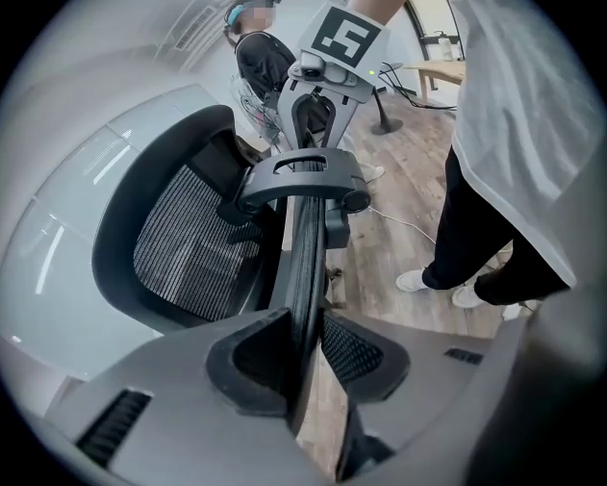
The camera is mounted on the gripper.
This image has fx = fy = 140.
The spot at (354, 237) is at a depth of thirty-nine inches.
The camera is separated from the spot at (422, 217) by thirty-one inches.
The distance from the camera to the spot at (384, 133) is fifty-two inches.
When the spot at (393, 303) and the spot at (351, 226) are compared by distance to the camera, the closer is the spot at (393, 303).
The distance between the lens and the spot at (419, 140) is forty inches.
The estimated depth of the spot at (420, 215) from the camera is thirty-one inches.
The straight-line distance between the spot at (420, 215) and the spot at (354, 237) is nineteen inches.
